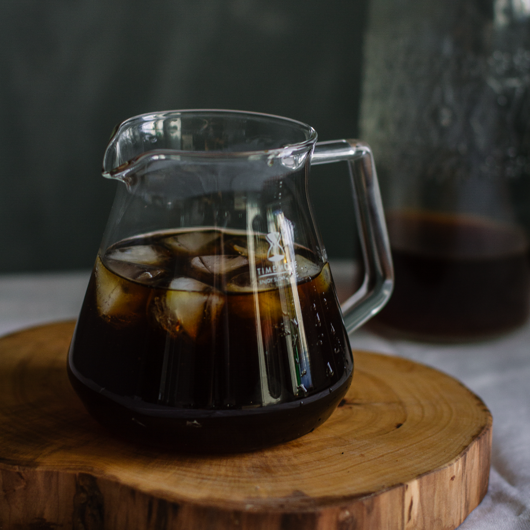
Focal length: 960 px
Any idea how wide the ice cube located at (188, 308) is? I'd put it at 2.5 centimeters.
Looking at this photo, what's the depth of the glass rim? I'd estimate 39.0 centimeters.
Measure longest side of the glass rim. About 7.6 centimeters, I think.
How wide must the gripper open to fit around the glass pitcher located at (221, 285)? Best guess: 10.1 centimeters.
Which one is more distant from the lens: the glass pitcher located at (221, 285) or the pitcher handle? My answer is the pitcher handle.
